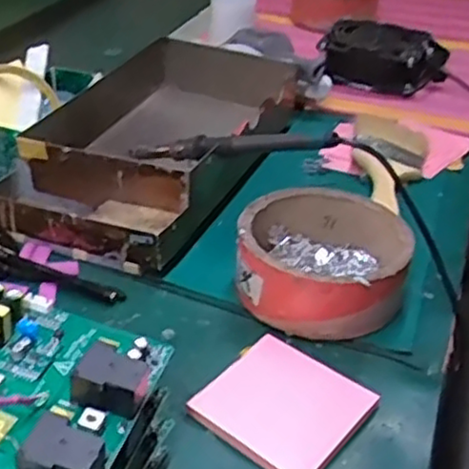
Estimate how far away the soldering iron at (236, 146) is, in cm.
58.4
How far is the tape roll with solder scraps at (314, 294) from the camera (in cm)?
52.9
